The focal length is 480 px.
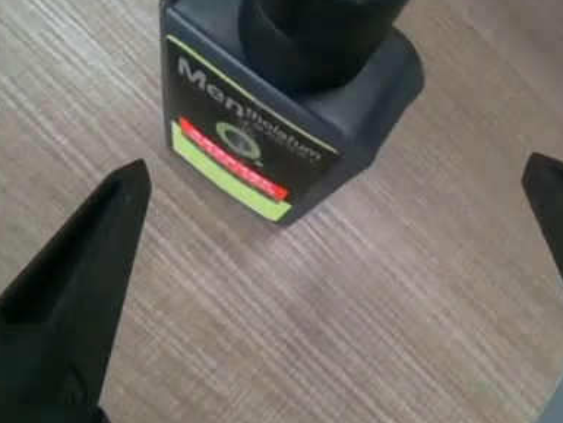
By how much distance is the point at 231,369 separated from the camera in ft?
0.643

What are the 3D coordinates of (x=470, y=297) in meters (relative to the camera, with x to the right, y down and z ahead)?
(0.089, 0.041, 0.224)

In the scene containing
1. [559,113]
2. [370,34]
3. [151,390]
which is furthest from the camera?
[559,113]

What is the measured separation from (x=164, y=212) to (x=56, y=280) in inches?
4.51

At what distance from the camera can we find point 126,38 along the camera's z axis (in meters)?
0.210

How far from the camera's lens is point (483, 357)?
221 mm

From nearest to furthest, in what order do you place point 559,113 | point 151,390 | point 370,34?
point 370,34 < point 151,390 < point 559,113

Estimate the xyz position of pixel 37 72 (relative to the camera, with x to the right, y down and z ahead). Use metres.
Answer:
(-0.101, -0.058, 0.199)

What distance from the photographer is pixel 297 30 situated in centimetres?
8.8

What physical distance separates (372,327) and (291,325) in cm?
3.6

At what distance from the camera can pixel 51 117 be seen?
7.78 inches

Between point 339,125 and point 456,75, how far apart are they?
0.528 ft

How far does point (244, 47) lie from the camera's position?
105 millimetres

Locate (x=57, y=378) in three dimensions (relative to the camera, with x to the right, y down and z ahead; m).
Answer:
(-0.035, 0.026, 0.077)

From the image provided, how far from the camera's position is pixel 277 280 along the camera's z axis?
8.10 inches

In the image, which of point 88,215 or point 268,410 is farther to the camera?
point 268,410

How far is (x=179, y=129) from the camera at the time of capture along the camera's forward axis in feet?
0.550

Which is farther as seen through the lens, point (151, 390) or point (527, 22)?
point (527, 22)

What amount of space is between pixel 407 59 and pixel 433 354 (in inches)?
5.80

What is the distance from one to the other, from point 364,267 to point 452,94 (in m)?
0.101

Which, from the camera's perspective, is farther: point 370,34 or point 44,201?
point 44,201

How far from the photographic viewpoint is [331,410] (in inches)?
7.96

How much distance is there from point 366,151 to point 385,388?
0.133 metres
